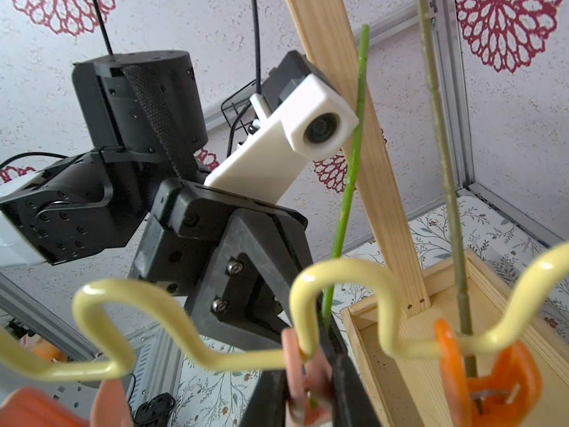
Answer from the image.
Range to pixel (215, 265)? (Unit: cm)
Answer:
15.2 cm.
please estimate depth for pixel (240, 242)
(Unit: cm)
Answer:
14.4 cm.
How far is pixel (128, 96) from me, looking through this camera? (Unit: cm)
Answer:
18.5 cm.
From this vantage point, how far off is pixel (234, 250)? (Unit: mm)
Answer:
147 mm.
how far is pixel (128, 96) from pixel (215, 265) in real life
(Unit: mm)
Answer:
112 mm.
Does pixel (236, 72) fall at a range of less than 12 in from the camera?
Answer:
Nope.
